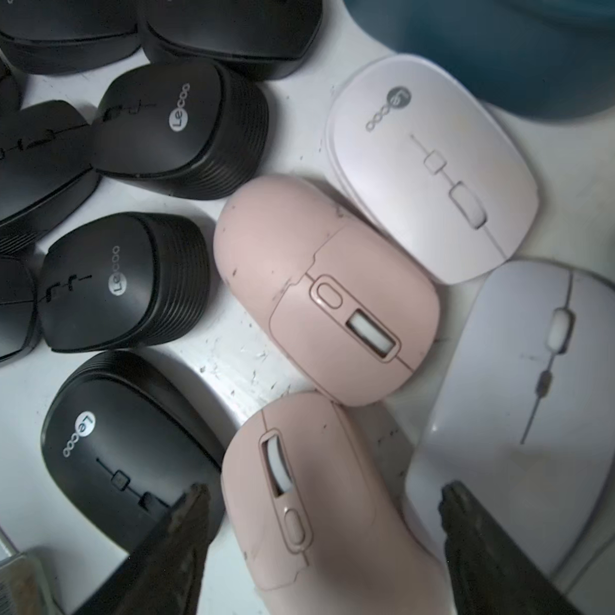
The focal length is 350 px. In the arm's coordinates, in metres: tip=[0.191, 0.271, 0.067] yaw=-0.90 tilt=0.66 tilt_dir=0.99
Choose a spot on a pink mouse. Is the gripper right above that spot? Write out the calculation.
Pink mouse: at (306, 506)
Where the gripper would land: (344, 473)
Offset right in the picture: about -0.012 m
Offset up in the picture: about -0.009 m
Picture right, in the arm's axes = (cos(yaw), sin(yaw)) = (cos(-0.90), sin(-0.90)) = (0.622, -0.783)
Picture up, in the arm's axes = (-sin(yaw), cos(yaw)) = (0.783, 0.622)
Move = offset right * picture right + offset up * picture up = -0.012 * (0.622, -0.783) + (-0.009) * (0.783, 0.622) = (-0.015, 0.004) m
Target = tip + move = (0.191, 0.271) + (-0.015, 0.004) = (0.176, 0.275) m
Distance to move = sqrt((-0.015)^2 + 0.004^2) = 0.016 m
Lined up (within 0.02 m)? 0.016 < 0.02, so yes
